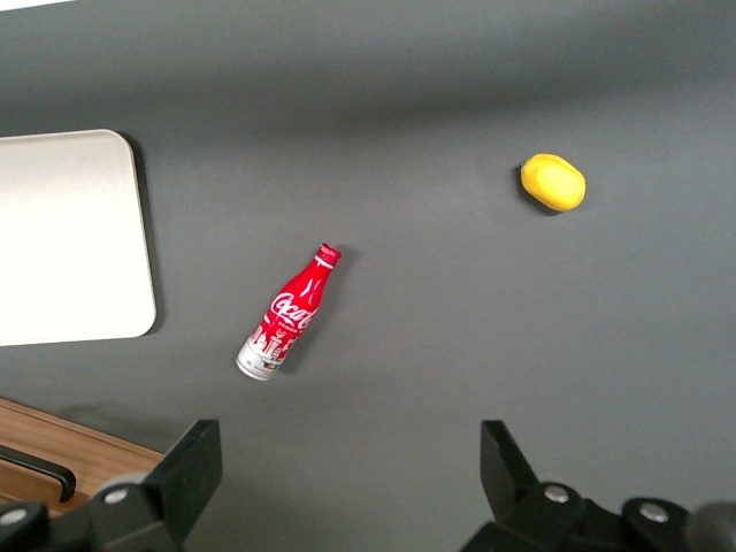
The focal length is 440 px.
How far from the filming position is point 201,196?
0.559 meters

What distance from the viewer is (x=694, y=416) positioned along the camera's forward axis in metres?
0.595

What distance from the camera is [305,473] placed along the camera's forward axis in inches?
24.27

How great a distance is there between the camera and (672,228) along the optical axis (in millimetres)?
555

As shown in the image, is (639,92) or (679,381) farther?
(679,381)

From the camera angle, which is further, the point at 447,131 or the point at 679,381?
the point at 679,381

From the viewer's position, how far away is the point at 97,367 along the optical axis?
0.597m

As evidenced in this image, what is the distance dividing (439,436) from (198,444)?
52.6 cm

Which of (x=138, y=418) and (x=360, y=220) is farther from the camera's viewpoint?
(x=138, y=418)

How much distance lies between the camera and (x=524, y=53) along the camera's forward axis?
52.5 centimetres

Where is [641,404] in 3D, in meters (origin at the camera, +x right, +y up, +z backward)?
(0.361, -0.172, -0.592)

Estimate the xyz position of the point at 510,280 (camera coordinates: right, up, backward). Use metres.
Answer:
(0.175, -0.004, -0.568)

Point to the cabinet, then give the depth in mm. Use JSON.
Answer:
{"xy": [58, 461], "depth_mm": 539}

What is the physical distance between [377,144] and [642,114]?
1.064 ft

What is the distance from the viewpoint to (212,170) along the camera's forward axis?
0.554 meters

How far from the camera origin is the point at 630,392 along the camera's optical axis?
59.0cm

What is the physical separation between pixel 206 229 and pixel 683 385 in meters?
0.663

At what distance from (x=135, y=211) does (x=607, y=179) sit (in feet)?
1.959
